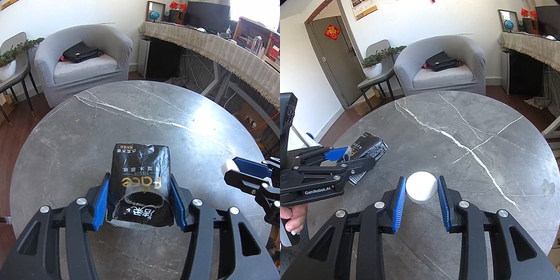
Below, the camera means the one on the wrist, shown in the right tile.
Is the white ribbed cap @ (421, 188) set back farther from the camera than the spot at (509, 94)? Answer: No.
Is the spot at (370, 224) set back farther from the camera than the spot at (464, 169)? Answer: No.
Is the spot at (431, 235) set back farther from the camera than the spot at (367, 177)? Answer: No.
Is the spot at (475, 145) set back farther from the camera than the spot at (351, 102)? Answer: No.
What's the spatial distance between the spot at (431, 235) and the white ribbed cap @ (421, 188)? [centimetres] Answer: 6.2
